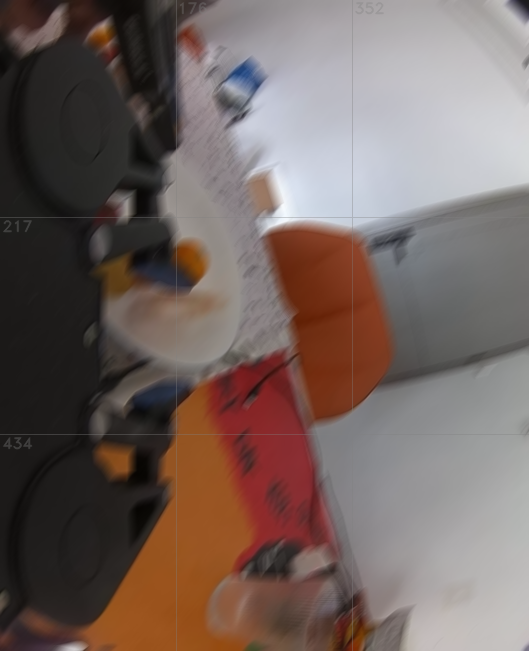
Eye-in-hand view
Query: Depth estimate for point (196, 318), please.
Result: ~24.1cm
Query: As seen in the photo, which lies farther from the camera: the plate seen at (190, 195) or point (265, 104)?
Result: point (265, 104)
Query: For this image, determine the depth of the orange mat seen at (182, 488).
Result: ~21.7cm
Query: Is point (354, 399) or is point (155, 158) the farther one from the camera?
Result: point (354, 399)
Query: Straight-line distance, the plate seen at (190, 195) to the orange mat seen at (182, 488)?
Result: ~26.8cm
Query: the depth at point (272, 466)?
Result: ~35.2cm
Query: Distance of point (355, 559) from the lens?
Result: ~51.6cm
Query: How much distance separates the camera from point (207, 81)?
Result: ~46.3cm
